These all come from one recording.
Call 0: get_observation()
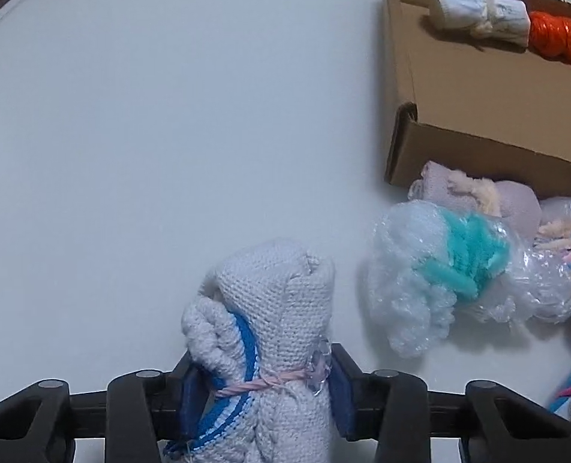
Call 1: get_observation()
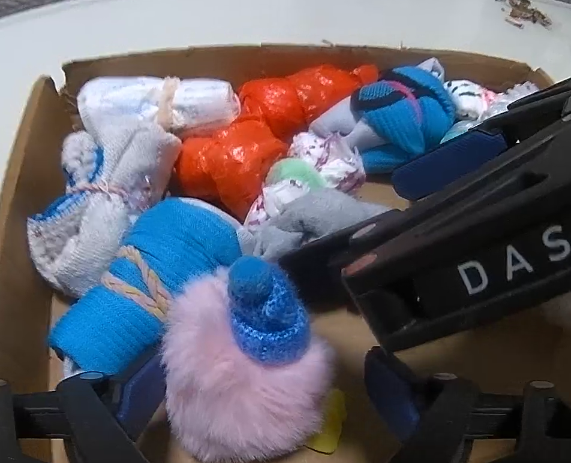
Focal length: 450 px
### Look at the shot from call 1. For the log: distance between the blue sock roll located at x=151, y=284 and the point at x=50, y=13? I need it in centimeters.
Around 35.1 cm.

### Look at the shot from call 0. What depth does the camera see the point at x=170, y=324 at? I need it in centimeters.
The point at x=170, y=324 sits about 18.1 cm away.

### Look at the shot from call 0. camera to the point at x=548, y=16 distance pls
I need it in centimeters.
Roughly 30.4 cm.

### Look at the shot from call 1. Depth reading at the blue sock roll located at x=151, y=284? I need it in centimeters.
The blue sock roll located at x=151, y=284 sits about 15.5 cm away.

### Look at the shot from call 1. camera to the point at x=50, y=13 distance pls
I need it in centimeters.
Estimated at 35.3 cm.

